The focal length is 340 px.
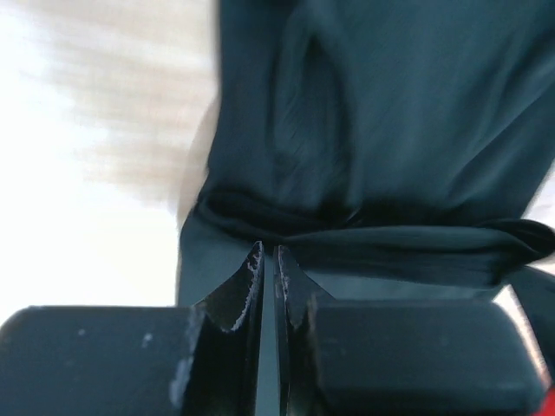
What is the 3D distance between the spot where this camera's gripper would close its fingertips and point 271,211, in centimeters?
3.2

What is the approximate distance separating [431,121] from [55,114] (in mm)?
176

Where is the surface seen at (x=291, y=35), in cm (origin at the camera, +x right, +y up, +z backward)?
(0.5, 7.1, -13.8)

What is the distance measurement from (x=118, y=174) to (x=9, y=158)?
39 mm

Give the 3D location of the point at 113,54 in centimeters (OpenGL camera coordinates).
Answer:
(-6.2, 5.8, -12.6)

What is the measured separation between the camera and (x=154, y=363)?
3.0 centimetres

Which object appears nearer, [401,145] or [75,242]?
[75,242]

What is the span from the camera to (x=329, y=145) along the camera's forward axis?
170 mm

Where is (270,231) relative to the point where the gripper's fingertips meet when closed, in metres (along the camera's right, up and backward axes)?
(-0.001, 0.007, -0.031)

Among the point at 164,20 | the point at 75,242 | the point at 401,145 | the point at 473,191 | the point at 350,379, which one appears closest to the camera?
the point at 350,379

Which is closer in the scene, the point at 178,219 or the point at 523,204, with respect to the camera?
the point at 178,219

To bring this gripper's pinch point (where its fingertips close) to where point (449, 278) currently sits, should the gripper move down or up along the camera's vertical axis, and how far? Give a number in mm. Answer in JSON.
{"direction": "down", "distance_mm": 27}

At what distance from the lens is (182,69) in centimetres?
13.6

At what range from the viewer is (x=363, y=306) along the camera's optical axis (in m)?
0.035

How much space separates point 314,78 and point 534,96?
0.131m

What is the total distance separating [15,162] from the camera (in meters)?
0.131

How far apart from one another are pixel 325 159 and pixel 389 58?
0.182 ft

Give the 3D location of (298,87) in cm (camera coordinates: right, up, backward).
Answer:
(0.9, 5.4, -15.1)

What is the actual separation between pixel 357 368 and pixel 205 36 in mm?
136

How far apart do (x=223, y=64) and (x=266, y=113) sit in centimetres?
2.7

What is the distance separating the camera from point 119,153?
0.465 ft

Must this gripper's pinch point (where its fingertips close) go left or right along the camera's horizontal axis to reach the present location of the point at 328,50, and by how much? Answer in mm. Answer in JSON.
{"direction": "right", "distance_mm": 25}

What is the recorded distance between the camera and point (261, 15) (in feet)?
0.436

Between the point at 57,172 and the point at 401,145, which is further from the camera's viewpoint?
the point at 401,145

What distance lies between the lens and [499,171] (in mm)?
207

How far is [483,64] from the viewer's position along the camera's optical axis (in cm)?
17.4

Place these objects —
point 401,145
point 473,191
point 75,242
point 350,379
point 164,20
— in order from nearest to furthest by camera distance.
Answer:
point 350,379, point 164,20, point 75,242, point 401,145, point 473,191
